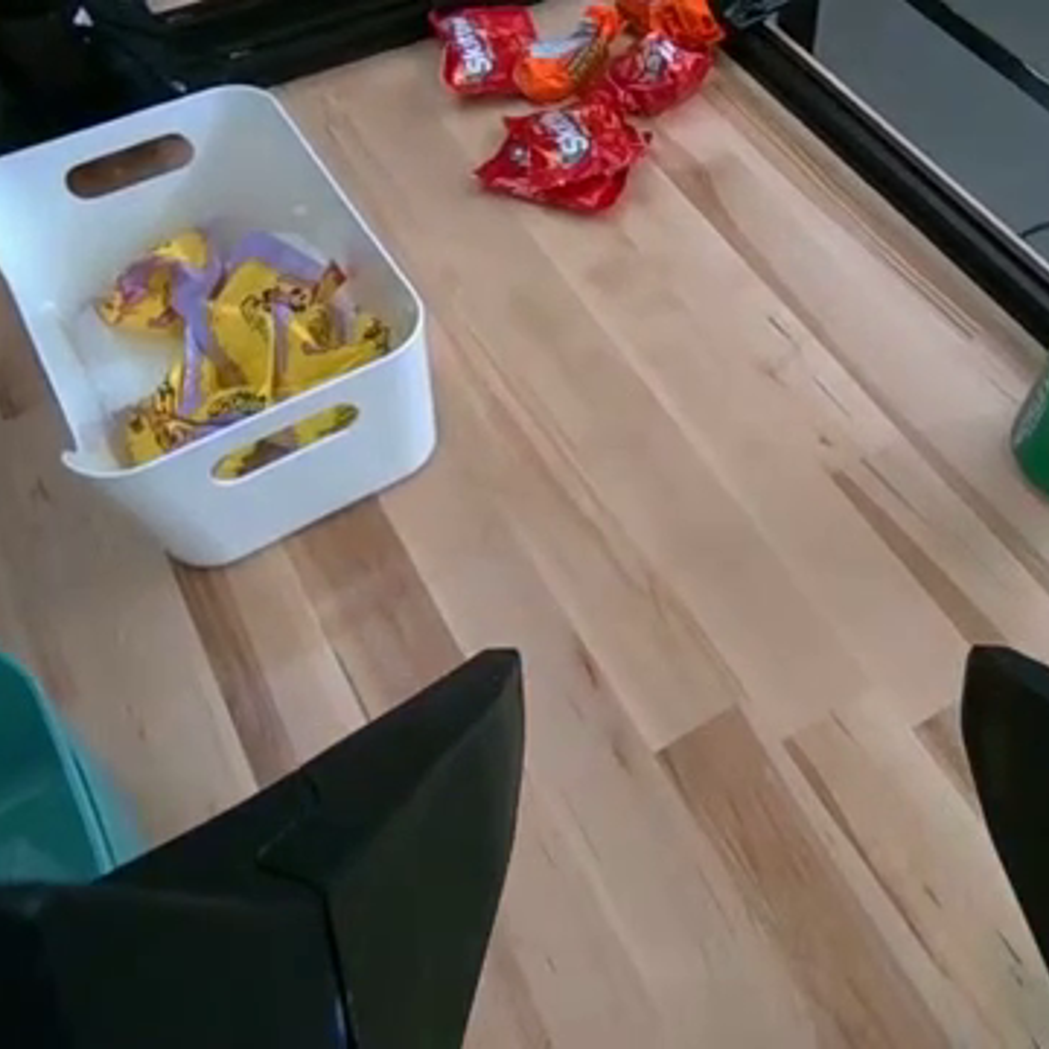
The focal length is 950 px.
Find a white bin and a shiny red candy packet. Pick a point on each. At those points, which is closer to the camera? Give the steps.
White bin: pixel (252, 185), depth: about 45.4 cm
Shiny red candy packet: pixel (479, 45), depth: about 56.7 cm
Compare the depths: 45.4 < 56.7
Closer: white bin
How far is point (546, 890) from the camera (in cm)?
33.2
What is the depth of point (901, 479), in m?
0.429
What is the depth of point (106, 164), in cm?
44.3
